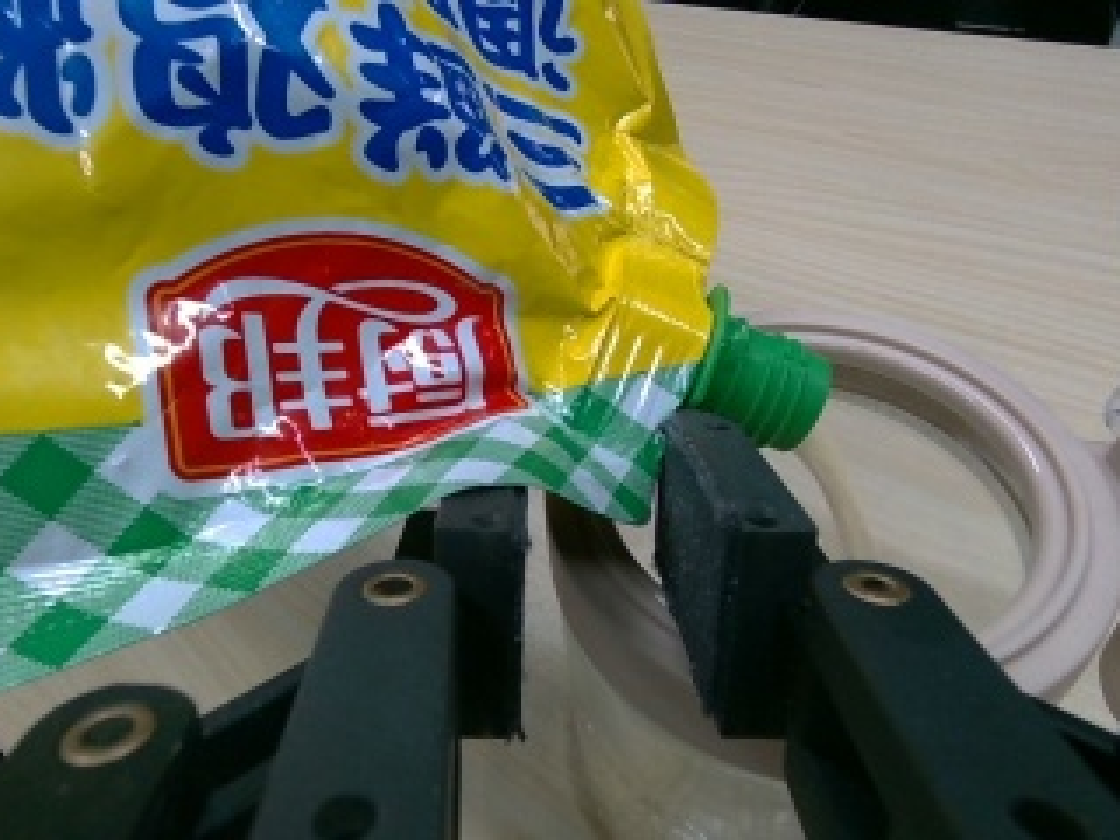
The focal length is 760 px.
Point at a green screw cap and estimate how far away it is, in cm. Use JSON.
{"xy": [761, 379], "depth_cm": 10.0}
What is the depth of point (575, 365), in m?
0.091
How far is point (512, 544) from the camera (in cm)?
7.5
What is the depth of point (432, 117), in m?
0.097
